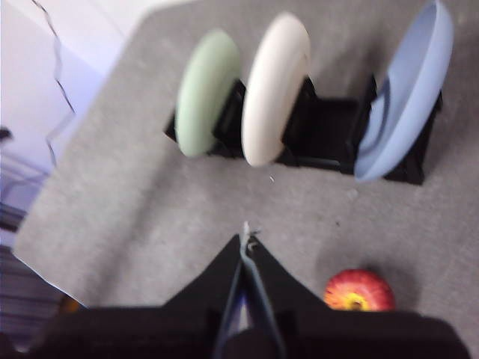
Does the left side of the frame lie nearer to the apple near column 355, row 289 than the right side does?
No.
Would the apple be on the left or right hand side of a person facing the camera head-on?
Left.
